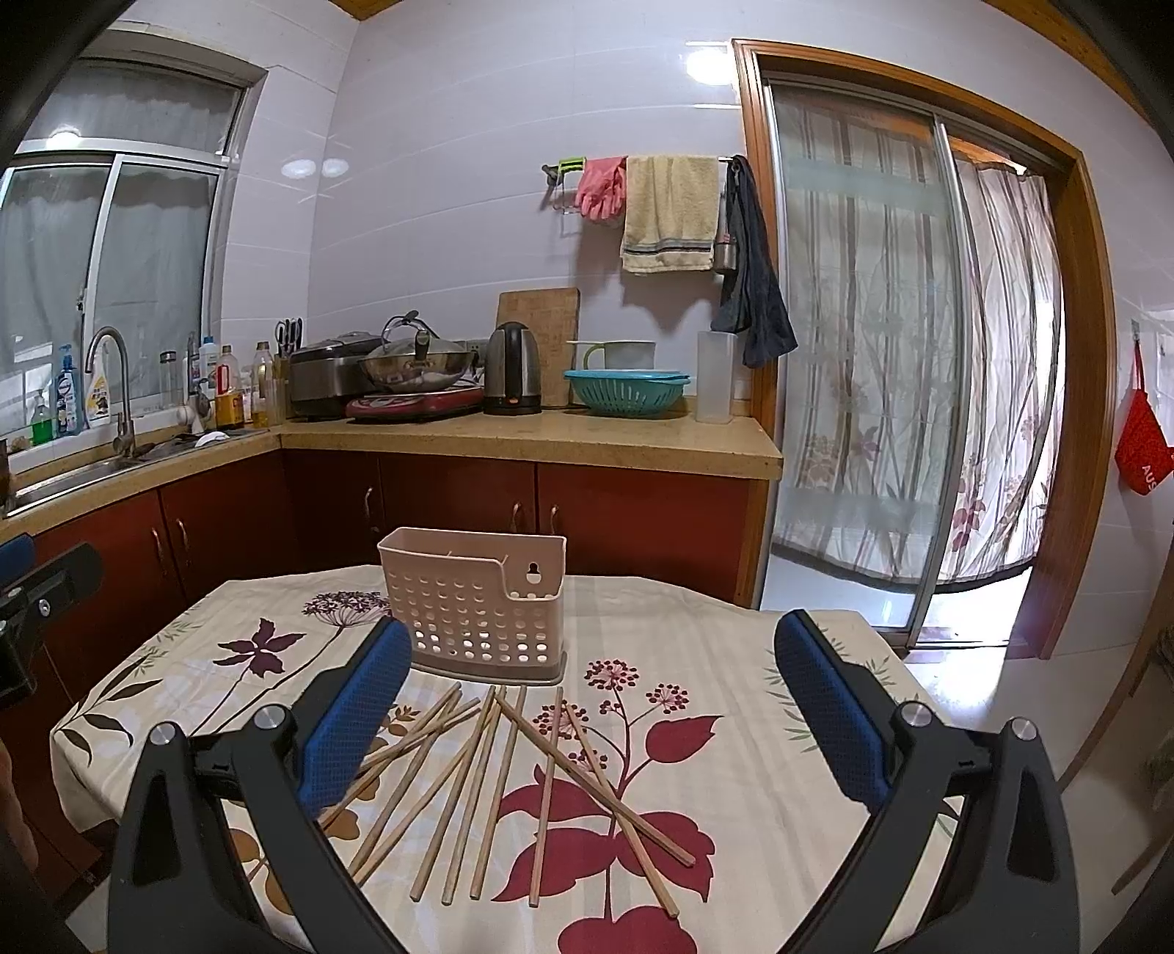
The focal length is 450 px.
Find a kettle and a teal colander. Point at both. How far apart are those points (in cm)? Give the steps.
Kettle: at (511, 356), depth: about 103.0 cm
Teal colander: at (609, 392), depth: about 101.6 cm
Difference across the image: about 25.0 cm
Depth difference = 103.0 - 101.6 = 1.4 cm
Total distance = sqrt(difference across the image^2 + depth difference^2) = sqrt(25.0^2 + 1.4^2) = 25.0 cm
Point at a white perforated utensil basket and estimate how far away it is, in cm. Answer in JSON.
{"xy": [478, 601], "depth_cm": 41.1}
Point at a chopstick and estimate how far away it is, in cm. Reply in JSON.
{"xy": [625, 826], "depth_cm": 26.7}
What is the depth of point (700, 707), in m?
0.403
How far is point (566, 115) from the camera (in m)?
1.064
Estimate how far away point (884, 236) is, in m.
1.083
